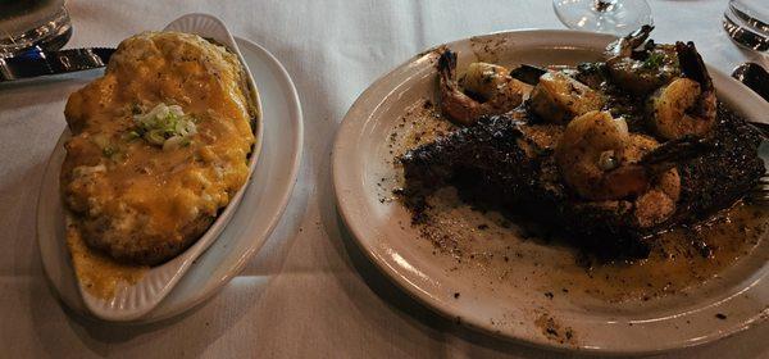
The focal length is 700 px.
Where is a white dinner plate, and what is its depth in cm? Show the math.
Pixel: (240, 223)
Opposite edges: (73, 308), (301, 126)
Span in the image = sqrt((301 - 73)**2 + (308 - 126)**2) = 292 px
Real span ~ 20.6 cm
Depth = focal length * real span / span in the image = 700 * 20.6 / 292 = 49.4 cm
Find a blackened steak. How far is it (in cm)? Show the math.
Pixel: (546, 198)
Opposite edges: (405, 172), (751, 187)
Span in the image = sqrt((751 - 405)**2 + (187 - 172)**2) = 346 px
Real span ~ 25.5 cm
Depth = focal length * real span / span in the image = 700 * 25.5 / 346 = 51.6 cm
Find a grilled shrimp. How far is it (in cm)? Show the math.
Pixel: (620, 162)
Opposite edges: (556, 145), (678, 178)
Span in the image = sqrt((678 - 556)**2 + (178 - 145)**2) = 126 px
Real span ~ 8.8 cm
Depth = focal length * real span / span in the image = 700 * 8.8 / 126 = 48.9 cm
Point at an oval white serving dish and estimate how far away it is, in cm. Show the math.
Pixel: (181, 263)
Opposite edges: (96, 314), (230, 35)
Span in the image = sqrt((230 - 96)**2 + (314 - 35)**2) = 310 px
Real span ~ 18.7 cm
Depth = focal length * real span / span in the image = 700 * 18.7 / 310 = 42.2 cm
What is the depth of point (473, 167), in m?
0.521
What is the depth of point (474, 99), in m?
0.611
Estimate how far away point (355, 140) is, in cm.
55.4
